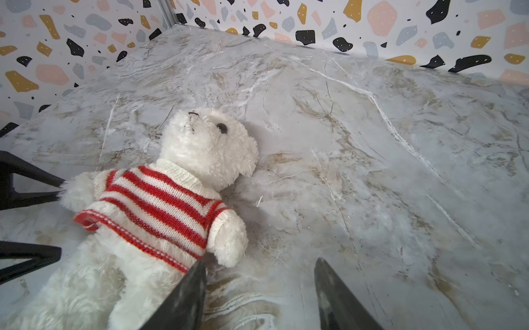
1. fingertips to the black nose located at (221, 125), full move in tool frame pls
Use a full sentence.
The move is 1.9 inches left, 0.7 inches up and 7.0 inches forward.
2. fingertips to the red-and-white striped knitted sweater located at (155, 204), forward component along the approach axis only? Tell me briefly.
3.4 inches or so.
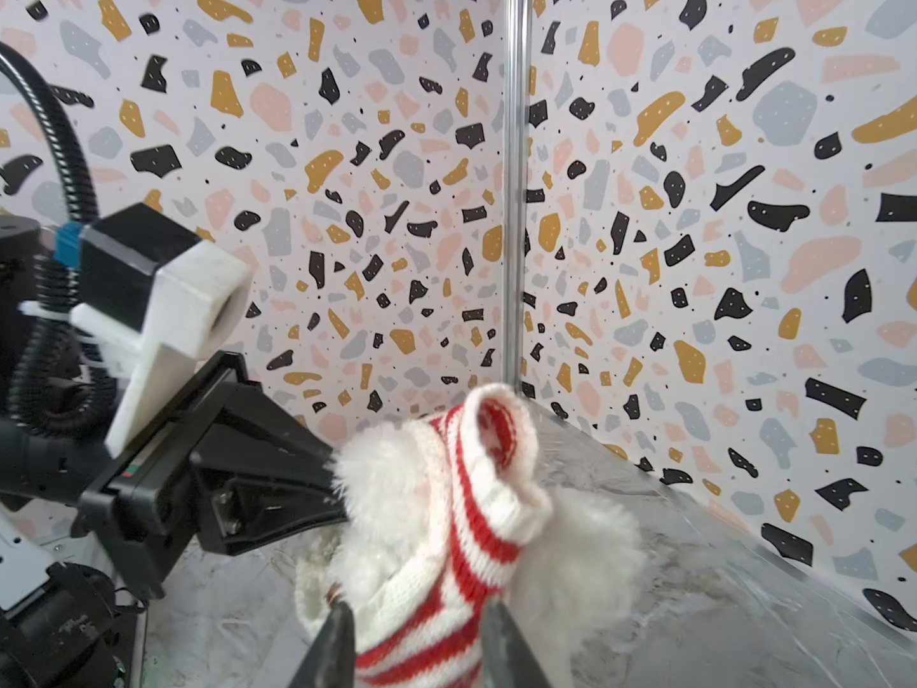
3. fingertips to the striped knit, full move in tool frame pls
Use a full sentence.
The move is 0.0 inches right, 1.9 inches down and 1.3 inches forward.
